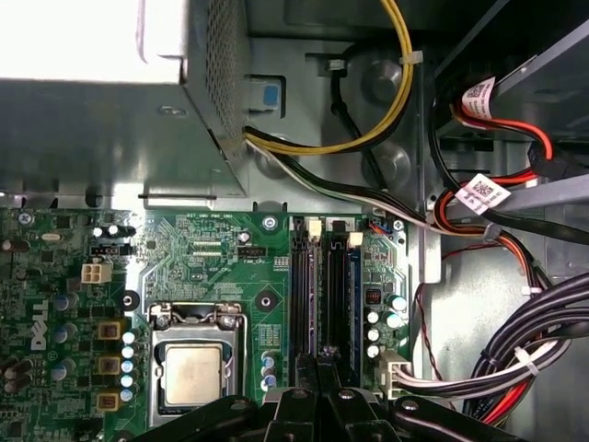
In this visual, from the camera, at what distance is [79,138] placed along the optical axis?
0.318 ft

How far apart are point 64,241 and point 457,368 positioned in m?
0.239

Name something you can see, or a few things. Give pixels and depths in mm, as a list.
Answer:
- metal power supply box (111, 110): 76 mm
- processor socket (194, 373): 191 mm
- memory sockets (304, 295): 197 mm

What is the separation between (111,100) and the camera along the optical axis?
0.231 feet

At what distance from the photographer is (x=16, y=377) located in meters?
0.190

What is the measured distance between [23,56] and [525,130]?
15.6 centimetres

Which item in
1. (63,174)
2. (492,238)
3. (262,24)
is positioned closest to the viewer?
(63,174)

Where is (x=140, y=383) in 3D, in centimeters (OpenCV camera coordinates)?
(-8.1, 8.4, 19.3)

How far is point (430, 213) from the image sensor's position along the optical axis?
0.196 meters

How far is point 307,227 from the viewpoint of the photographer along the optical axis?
200 millimetres

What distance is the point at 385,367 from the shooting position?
183mm

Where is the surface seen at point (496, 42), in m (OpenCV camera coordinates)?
(0.088, -0.079, 0.156)

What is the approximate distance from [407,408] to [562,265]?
0.378 feet

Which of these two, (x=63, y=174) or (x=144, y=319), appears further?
(x=144, y=319)

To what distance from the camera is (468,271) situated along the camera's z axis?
0.736 ft

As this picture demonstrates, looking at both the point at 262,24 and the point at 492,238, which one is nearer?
the point at 492,238

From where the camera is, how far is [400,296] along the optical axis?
20.1 centimetres

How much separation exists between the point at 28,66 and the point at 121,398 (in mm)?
175
